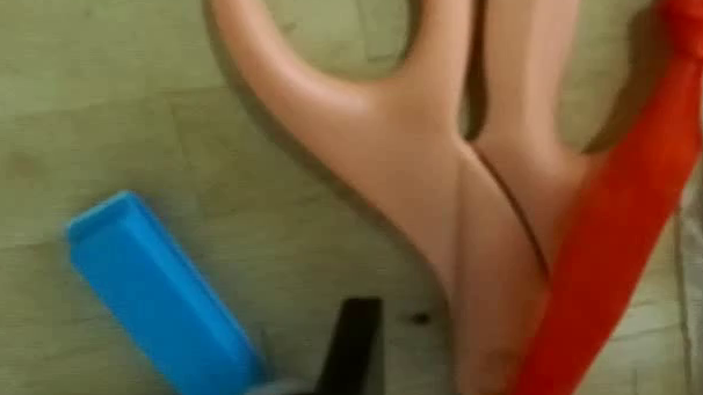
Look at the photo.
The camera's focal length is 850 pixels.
From the viewpoint of this shot, is the red ribbon seen at (x=622, y=225) under 100mm away? Yes or no?
=> No
In the actual world, the red ribbon seen at (x=622, y=225) is how far from point (x=389, y=150) in millimetres?
=> Roughly 43mm in a straight line.
What is the distance between the camera and point (x=298, y=275) in millimetres?
=> 161mm or so.
Camera-to-point (x=332, y=13) range in millimetres?
=> Around 144mm.
quick q: point (x=374, y=189) under 70mm from the cam? Yes or no?
=> No
Taking depth into account, what's the distance between point (x=298, y=275) and point (x=374, y=189) in millimetres?
=> 24mm or so.
